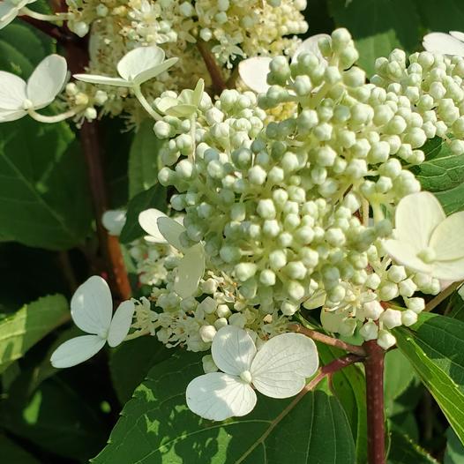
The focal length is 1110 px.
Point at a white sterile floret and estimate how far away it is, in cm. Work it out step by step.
Location: (250, 372)
Edges: (185, 397), (314, 348)
Span in the image = sqrt((314 - 185)^2 + (397 - 348)^2) = 138 px
Real span ≈ 3.5 cm
Distance from the camera = focal length * real span / span in the image = 1110 * 3.5 / 138 = 28.2 cm
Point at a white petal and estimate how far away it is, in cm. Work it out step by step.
Location: (220, 396)
Edges: (185, 393), (255, 400)
Span in the image = sqrt((255 - 185)^2 + (400 - 393)^2) = 70 px
Real span ≈ 1.8 cm
Distance from the camera = focal length * real span / span in the image = 1110 * 1.8 / 70 = 28.5 cm
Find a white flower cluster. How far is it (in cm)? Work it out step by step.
Location: (311, 183)
Edges: (179, 310), (441, 56)
Span in the image = sqrt((441 - 179)^2 + (310 - 56)^2) = 365 px
Real span ≈ 8.7 cm
Distance from the camera = focal length * real span / span in the image = 1110 * 8.7 / 365 = 26.5 cm
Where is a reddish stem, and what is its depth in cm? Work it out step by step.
Location: (98, 183)
Edges: (73, 40), (119, 299)
Span in the image = sqrt((119 - 73)^2 + (299 - 40)^2) = 263 px
Real span ≈ 9.6 cm
Distance from the camera = focal length * real span / span in the image = 1110 * 9.6 / 263 = 40.5 cm
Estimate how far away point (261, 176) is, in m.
0.252
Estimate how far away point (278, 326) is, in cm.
28.7
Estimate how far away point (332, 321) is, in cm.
28.7
